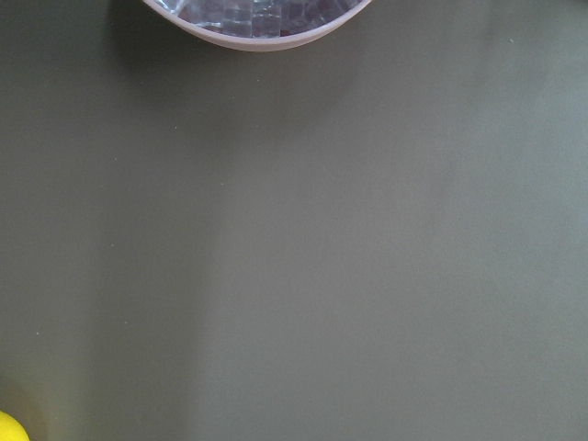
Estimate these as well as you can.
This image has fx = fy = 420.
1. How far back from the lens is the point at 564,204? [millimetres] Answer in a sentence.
The camera is separated from the point at 564,204 by 363 mm.
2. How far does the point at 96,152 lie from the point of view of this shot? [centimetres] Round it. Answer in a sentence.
The point at 96,152 sits 34 cm from the camera.
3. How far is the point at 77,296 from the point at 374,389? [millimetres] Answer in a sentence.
A string stretched from the point at 77,296 to the point at 374,389 would measure 259 mm.
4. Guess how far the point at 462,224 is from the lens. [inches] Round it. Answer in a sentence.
From the lens, the point at 462,224 is about 14 in away.
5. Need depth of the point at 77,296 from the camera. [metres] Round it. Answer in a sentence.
The estimated depth of the point at 77,296 from the camera is 0.34 m.
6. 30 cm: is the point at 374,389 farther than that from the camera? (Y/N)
Y
